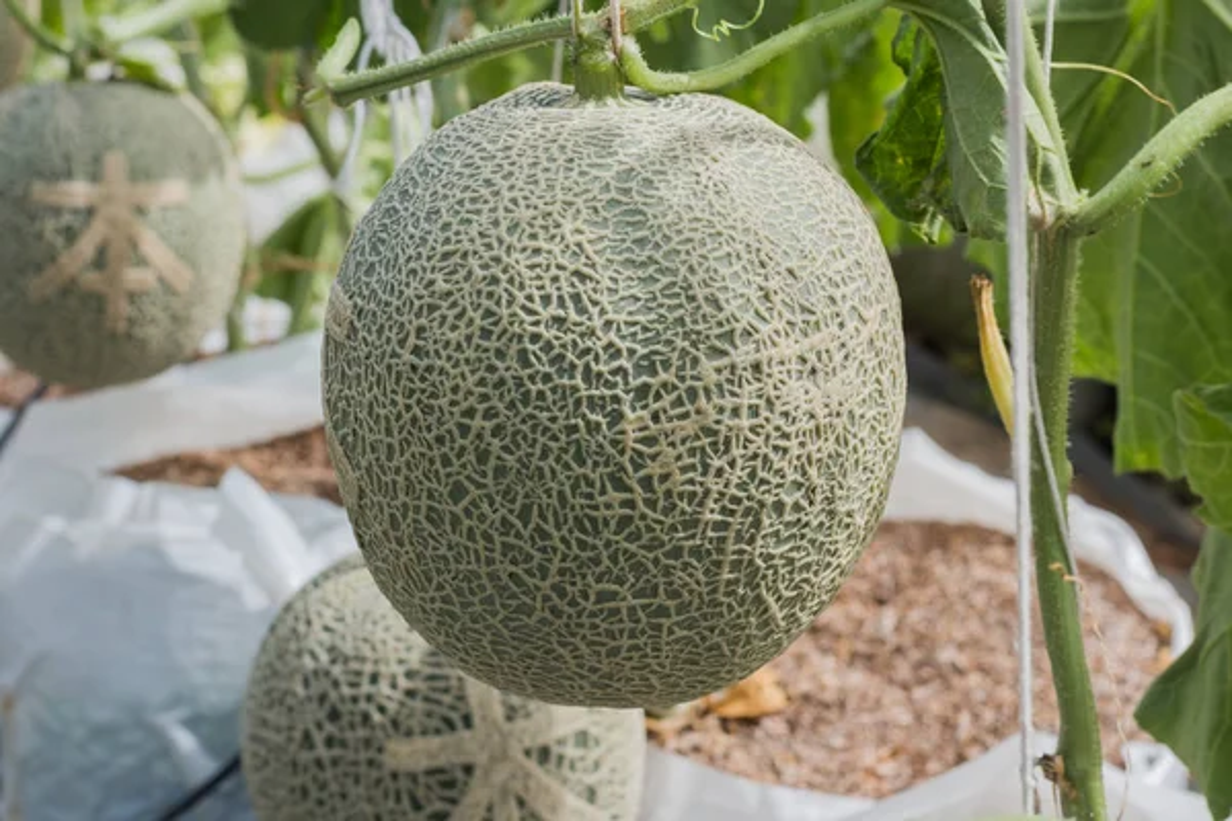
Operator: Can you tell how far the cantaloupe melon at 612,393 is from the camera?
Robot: around 0.541 meters
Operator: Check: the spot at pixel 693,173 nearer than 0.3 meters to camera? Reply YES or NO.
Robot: NO
